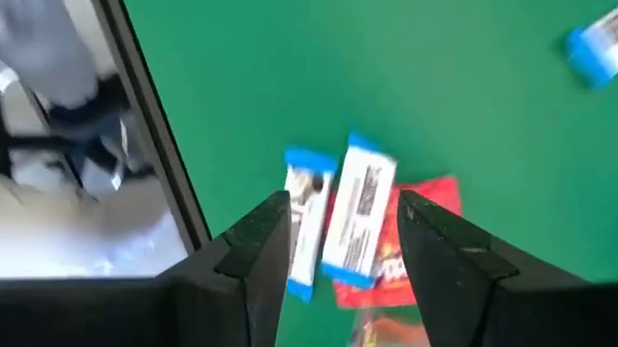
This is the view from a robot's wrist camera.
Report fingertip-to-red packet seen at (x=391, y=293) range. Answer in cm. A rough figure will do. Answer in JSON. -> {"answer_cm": 14}
